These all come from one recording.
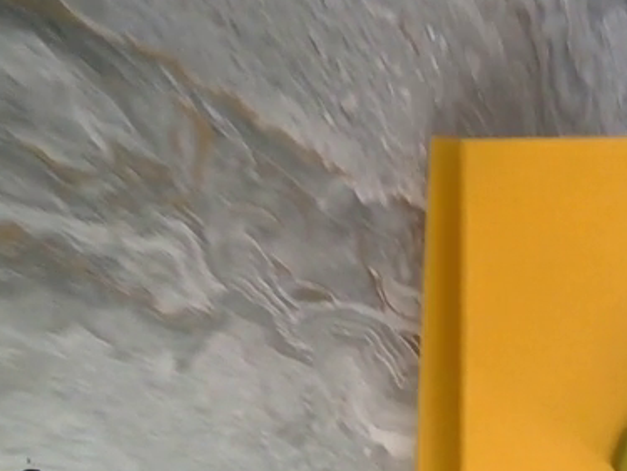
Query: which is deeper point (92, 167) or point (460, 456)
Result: Point (460, 456).
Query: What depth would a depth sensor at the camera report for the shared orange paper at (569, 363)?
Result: 19.7cm.
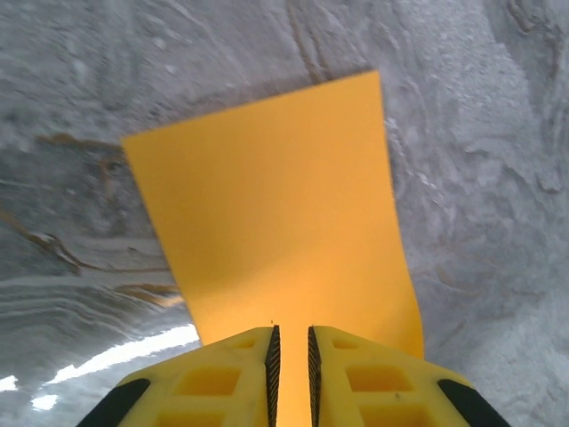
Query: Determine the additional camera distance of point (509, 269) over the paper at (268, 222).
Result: 10.2cm.
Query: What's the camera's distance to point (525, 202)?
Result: 21.8cm.
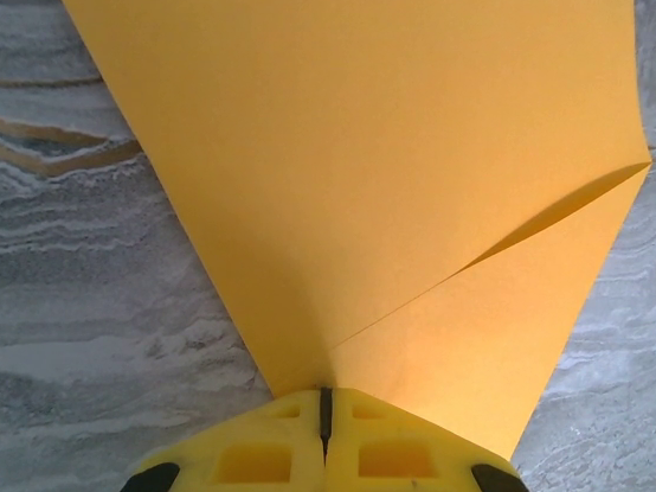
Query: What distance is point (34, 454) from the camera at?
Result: 7.4cm.
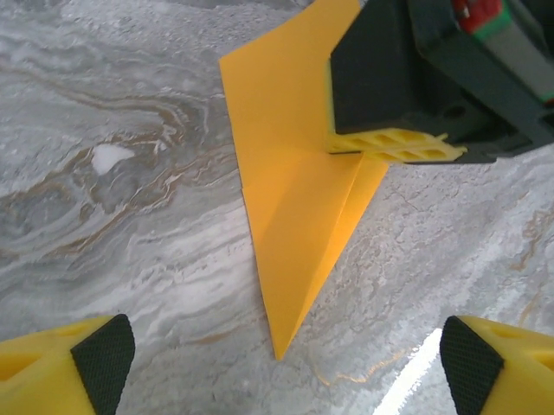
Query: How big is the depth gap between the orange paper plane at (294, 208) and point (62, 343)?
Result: 10.2cm.
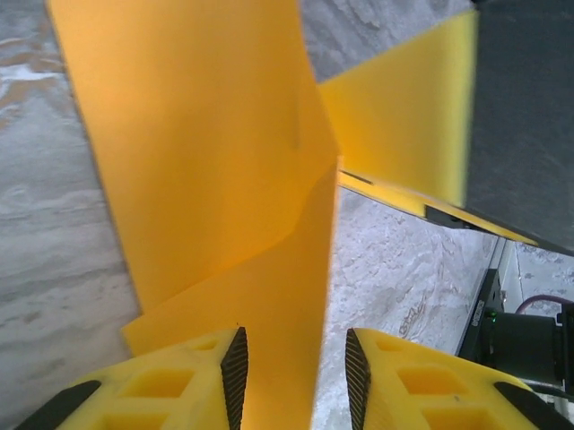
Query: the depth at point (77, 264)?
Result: 8.3cm.
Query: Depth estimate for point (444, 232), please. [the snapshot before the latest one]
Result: 20.5cm.
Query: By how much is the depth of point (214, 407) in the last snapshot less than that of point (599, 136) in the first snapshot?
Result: 21.0cm.
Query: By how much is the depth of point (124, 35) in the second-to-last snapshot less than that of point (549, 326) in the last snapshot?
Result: 10.1cm.
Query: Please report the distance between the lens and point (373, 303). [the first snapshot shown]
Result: 20.1cm.
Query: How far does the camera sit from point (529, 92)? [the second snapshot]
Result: 19.8cm.
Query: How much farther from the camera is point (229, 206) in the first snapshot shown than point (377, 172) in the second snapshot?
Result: 2.4cm.
